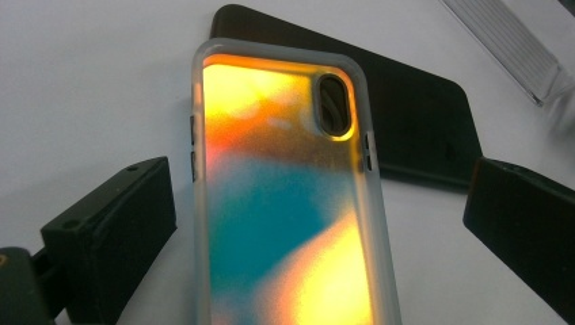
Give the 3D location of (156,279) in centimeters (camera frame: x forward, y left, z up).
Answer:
(9.9, 4.4, -3.9)

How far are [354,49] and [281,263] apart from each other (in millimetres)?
125

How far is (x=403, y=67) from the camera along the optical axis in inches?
7.03

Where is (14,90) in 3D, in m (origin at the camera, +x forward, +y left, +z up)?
(0.104, 0.098, 0.026)

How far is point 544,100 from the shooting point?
9.77 inches

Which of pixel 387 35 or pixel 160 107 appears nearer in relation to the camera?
pixel 160 107

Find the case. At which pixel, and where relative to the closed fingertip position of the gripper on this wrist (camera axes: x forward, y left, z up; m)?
(292,217), offset (0.007, 0.008, -0.020)

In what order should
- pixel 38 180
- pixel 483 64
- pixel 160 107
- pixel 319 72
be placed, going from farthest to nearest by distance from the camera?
pixel 483 64
pixel 319 72
pixel 160 107
pixel 38 180

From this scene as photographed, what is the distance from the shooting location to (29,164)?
9.8 cm

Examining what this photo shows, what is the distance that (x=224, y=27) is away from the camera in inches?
5.44

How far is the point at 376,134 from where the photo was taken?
14.8cm

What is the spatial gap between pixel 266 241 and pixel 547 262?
8.2 cm

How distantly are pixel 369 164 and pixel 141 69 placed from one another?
0.110 metres

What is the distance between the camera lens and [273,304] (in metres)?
0.107

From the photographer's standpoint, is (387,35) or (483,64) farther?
(483,64)

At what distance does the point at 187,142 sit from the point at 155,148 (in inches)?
0.49

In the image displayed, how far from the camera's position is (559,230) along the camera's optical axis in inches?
2.58

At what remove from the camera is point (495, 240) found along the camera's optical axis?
3.21 inches
